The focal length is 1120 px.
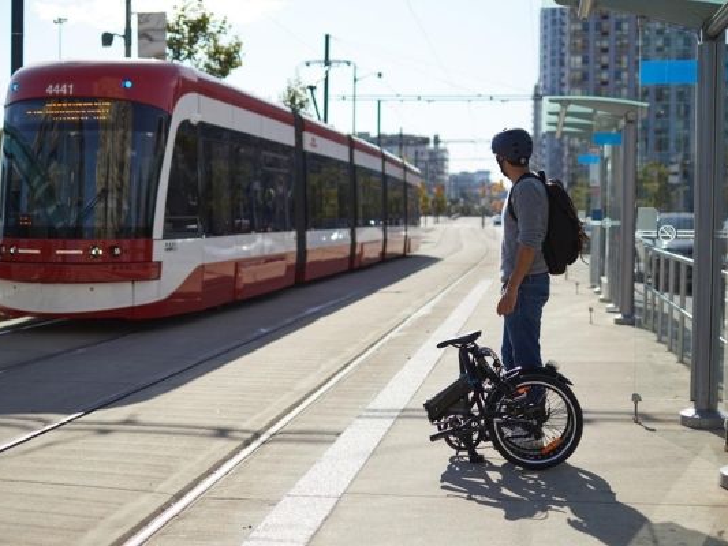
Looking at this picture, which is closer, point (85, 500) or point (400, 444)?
point (85, 500)

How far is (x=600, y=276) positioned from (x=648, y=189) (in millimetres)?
10727

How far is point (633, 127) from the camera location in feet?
45.4

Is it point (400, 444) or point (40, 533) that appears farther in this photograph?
point (400, 444)

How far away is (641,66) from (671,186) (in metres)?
0.97

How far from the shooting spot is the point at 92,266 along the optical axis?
12.2 metres

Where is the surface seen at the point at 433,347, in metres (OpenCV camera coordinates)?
(0.71, 0.76, 11.54)

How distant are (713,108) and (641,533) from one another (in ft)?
9.67

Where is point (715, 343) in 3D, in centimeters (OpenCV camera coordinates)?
(221, 44, 710)

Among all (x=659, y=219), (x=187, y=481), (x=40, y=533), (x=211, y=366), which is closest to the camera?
(x=40, y=533)

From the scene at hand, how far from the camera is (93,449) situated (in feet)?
21.8

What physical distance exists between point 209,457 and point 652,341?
674 cm

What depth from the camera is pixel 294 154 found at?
1903 centimetres

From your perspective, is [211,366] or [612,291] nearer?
[211,366]

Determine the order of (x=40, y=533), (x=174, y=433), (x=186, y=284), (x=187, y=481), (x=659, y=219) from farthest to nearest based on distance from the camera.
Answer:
(x=186, y=284)
(x=659, y=219)
(x=174, y=433)
(x=187, y=481)
(x=40, y=533)

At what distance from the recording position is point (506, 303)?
6.02 metres

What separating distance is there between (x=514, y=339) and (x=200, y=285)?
26.8ft

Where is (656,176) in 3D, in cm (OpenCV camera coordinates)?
(225, -74, 869)

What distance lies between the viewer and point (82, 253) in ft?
40.1

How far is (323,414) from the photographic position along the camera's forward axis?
7903mm

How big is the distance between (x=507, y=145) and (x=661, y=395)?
3.22 m

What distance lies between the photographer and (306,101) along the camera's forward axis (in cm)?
4163

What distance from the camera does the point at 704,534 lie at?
4.94m
